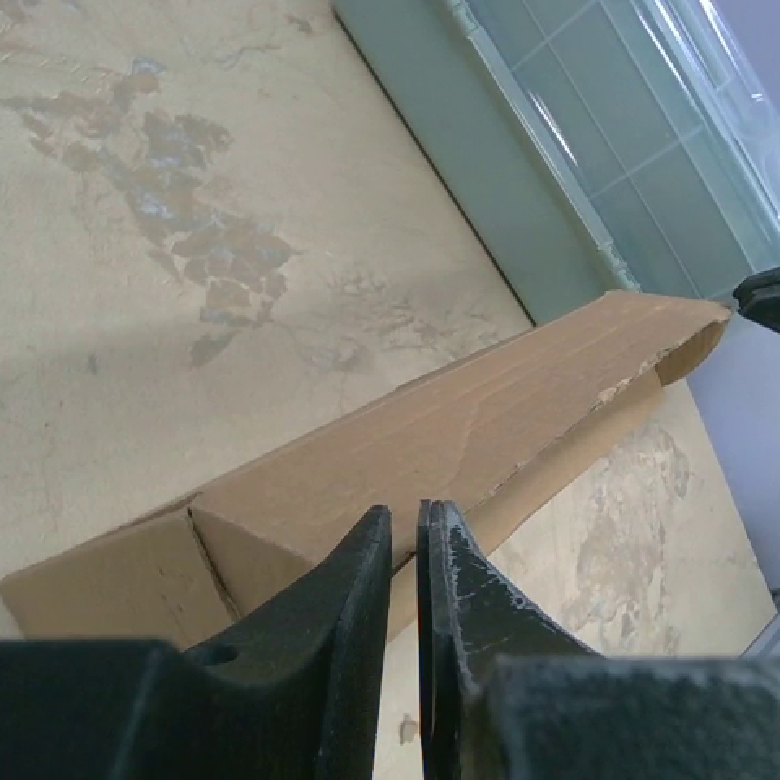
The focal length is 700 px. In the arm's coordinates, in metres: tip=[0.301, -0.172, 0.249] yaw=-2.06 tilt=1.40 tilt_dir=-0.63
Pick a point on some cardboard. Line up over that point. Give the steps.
Cardboard: at (481, 437)
Where the gripper would land: (84, 647)
Error right in the image ≈ 0.034 m
Error up in the image ≈ 0.033 m
Image right, in the arm's axes = (cos(yaw), sin(yaw)) = (cos(-2.06), sin(-2.06)) = (-0.470, -0.883)
Image up, in the arm's axes = (-sin(yaw), cos(yaw)) = (0.883, -0.470)
Move = error right * image right + error up * image up = 0.034 * (-0.470, -0.883) + 0.033 * (0.883, -0.470) = (0.013, -0.046) m
New position = tip + move = (0.301, -0.172) + (0.013, -0.046) = (0.314, -0.218) m
Distance to move = sqrt(0.013^2 + (-0.046)^2) = 0.048 m
Already lined up (within 0.02 m)? 0.048 >= 0.02, so no
